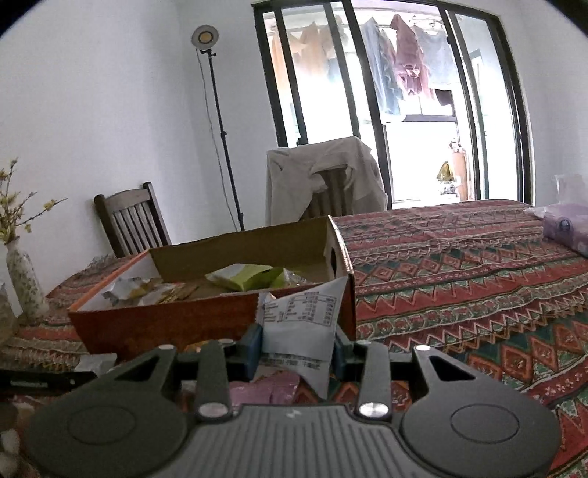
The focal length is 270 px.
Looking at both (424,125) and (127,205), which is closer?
(127,205)

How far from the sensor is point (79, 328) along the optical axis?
0.805 feet

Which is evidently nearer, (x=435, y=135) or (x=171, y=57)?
(x=171, y=57)

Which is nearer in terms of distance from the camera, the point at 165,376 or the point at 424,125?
the point at 165,376

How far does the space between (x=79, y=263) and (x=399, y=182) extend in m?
3.517

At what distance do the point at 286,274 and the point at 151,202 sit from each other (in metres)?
1.115

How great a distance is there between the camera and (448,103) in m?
2.814

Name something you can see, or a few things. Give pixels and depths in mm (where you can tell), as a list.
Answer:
- white snack packet (305,320): 122 mm
- orange cardboard box (165,320): 228 mm
- purple tissue pack (566,228)

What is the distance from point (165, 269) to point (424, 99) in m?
3.771

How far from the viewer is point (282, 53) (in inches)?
64.49

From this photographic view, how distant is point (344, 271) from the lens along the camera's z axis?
9.15 inches

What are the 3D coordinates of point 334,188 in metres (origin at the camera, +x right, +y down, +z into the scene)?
(0.177, -0.344, 1.181)

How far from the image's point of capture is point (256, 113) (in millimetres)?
1752

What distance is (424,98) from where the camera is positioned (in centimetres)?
275.5

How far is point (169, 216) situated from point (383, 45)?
8.167ft

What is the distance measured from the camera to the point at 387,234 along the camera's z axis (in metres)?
0.502

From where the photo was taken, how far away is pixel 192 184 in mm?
1696

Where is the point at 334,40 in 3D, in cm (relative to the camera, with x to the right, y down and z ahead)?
(31.0, -175.7, 158.1)
